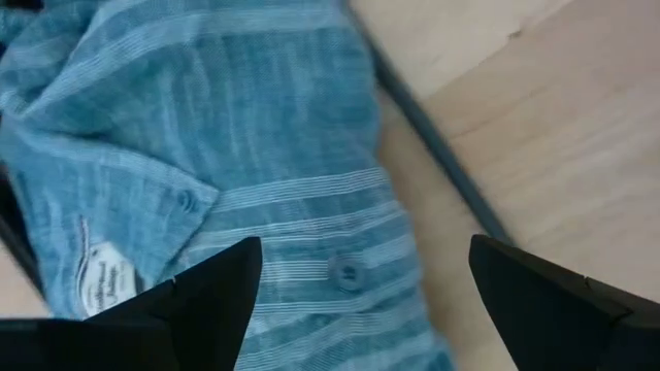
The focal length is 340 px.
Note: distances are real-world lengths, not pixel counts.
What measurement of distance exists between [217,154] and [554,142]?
0.523 ft

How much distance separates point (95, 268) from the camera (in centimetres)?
16.8

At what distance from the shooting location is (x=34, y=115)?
13.9 centimetres

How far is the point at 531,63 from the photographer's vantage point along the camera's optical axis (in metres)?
0.158

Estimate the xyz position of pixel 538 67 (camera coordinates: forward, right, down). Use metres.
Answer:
(0.157, 0.098, -0.058)

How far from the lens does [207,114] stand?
5.48 inches

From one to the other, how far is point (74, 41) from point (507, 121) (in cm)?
19.5

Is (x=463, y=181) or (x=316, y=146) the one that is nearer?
(x=316, y=146)

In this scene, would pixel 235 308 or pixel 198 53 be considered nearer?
pixel 235 308

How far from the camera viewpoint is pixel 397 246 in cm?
14.1

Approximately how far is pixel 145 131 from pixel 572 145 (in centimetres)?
20.1

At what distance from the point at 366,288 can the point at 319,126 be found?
68mm

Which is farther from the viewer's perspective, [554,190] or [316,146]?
[554,190]

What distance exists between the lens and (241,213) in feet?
0.445

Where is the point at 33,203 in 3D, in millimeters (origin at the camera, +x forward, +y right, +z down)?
(179, -162, 8)

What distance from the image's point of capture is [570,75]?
15.5 cm

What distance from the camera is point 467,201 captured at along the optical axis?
177 mm

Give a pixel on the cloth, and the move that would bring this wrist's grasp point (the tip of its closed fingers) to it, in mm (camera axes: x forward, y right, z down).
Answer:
[361, 310], offset (21, 1, 29)
